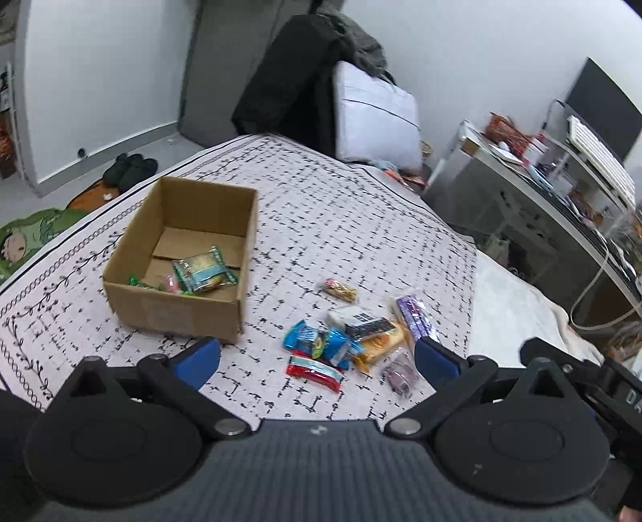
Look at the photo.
The spot at (478, 52) from the spot at (149, 234), distance in cm? Reply in plain English. Looks like 109.9 cm.
Range to the spot at (92, 149) in cm? Reply in plain English. 103.1 cm from the camera.
checking depth order, the spot at (298, 78) or the spot at (400, 26) nearer the camera? Reply in plain English. Pretty sure it's the spot at (298, 78).
What's the distance from my viewpoint to the spot at (276, 393) in cm? Reply in plain English. Roughly 31.6 cm.
Tell me which of the spot at (129, 386) and the spot at (149, 234) sits nearer to the lens. Reply in plain English. The closer one is the spot at (129, 386).
Depth reading at the spot at (478, 52) in cm? Reply in plain English. Maybe 71.3 cm.
